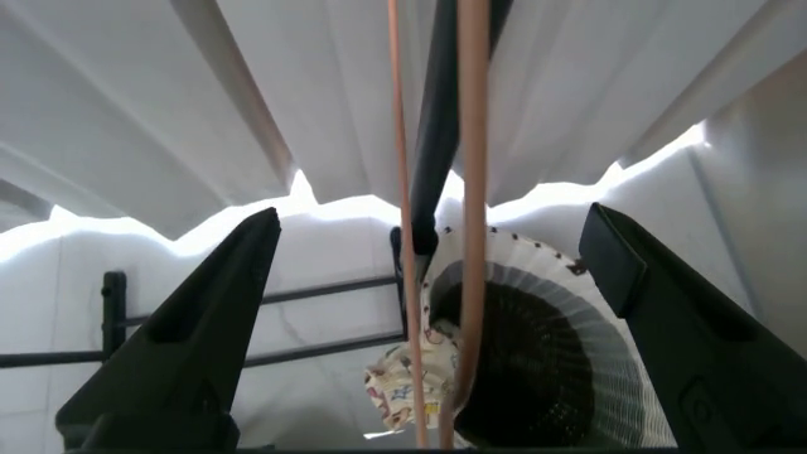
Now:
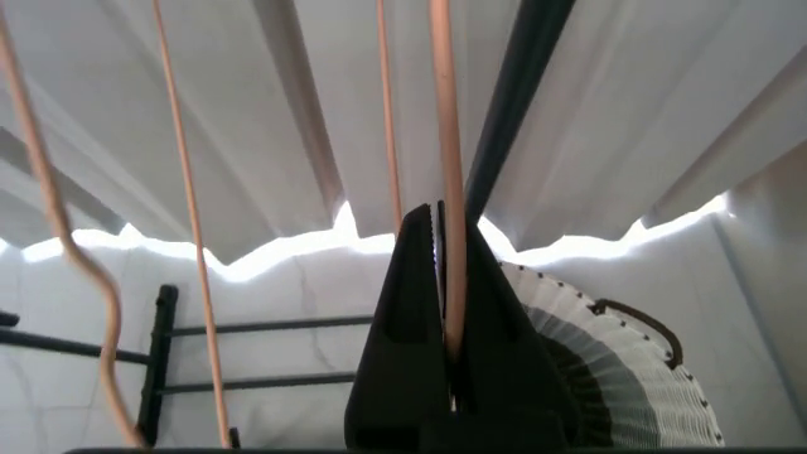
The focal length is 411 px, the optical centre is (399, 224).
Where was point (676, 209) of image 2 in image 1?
[654, 145]
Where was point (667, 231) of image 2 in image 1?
[643, 168]
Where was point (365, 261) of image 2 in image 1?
[328, 228]
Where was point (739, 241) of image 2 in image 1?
[716, 174]
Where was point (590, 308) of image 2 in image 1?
[570, 268]
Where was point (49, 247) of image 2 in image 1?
out of view
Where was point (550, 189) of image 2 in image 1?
[522, 136]
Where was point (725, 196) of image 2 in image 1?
[702, 125]
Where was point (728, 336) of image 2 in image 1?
[703, 271]
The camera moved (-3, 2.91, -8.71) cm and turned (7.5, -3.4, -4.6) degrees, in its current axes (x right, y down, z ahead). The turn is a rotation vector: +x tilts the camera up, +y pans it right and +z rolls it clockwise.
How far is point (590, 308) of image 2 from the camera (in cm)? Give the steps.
Match in image 1: (570, 268)
Lens distortion: small
With the camera's turn undone = (570, 268) rotated by (-7.5, 3.4, 4.6) degrees = (598, 341)
Parallax in y = 341 − 308 = 33 px
Pixels from centre = 341 − 224 = 117 px
Depth = (focal length × move down − pixels from centre × move ahead) / parallax = (411 × 2.91 − 117 × (-8.71)) / 33 = (1196.01 − (-1019.07)) / 33 = 2215.08 / 33 = 67.1 cm
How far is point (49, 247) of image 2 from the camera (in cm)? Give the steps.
Match in image 1: out of view, so can't triangulate
Depth by eye ≈ 118.3 cm
